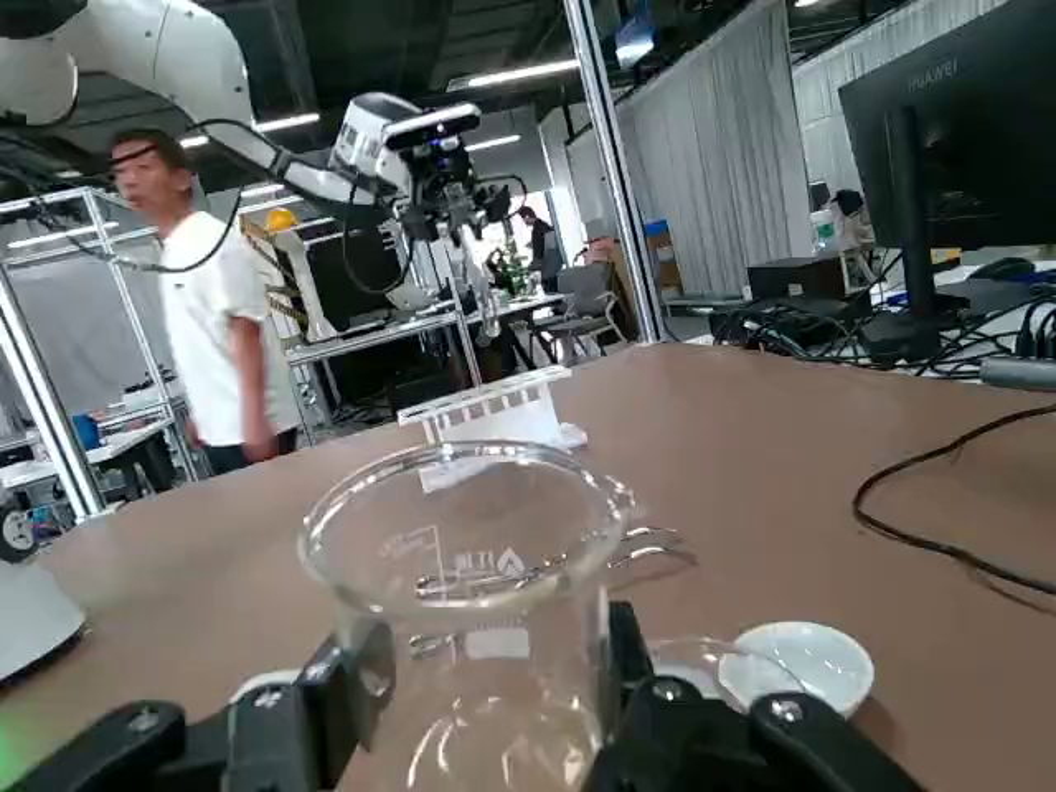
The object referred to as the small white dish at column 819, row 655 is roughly 5.9 centimetres long.
